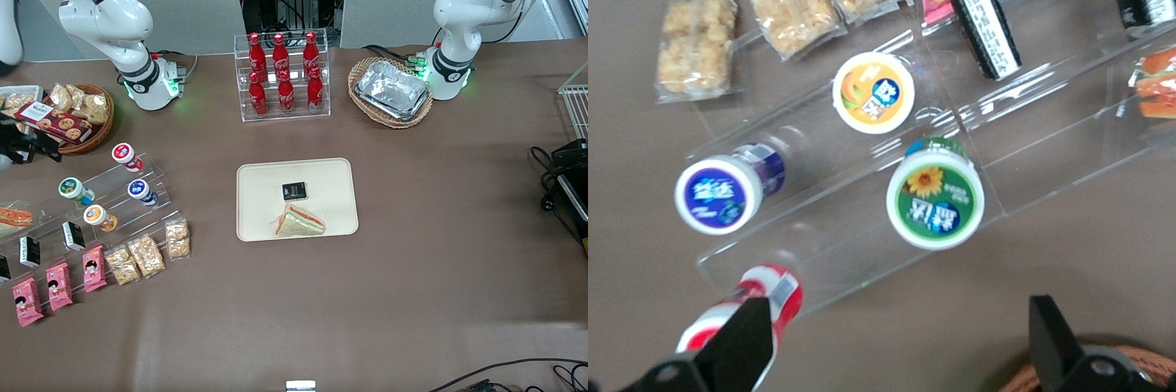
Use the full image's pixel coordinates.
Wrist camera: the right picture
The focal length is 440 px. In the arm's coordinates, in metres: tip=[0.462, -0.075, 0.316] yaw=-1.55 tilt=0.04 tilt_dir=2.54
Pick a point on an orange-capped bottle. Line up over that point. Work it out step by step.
Orange-capped bottle: pixel (873, 91)
Going straight down, the gripper lands at: (918, 219)
Gap right in the image ~ -0.033 m
Gap up in the image ~ 0.069 m
Image right, in the arm's axes = (cos(yaw), sin(yaw)) = (cos(-1.55), sin(-1.55)) = (0.021, -1.000)
Image up, in the arm's axes = (-sin(yaw), cos(yaw)) = (1.000, 0.021)
Move = gap right * image right + gap up * image up = -0.033 * (0.021, -1.000) + 0.069 * (1.000, 0.021) = (0.068, 0.034) m
Goal = tip + move = (0.462, -0.075) + (0.068, 0.034) = (0.530, -0.041) m
Distance to move = sqrt(0.068**2 + 0.034**2) = 0.076 m
Lined up already (within 0.02 m)? 0.076 >= 0.02, so no
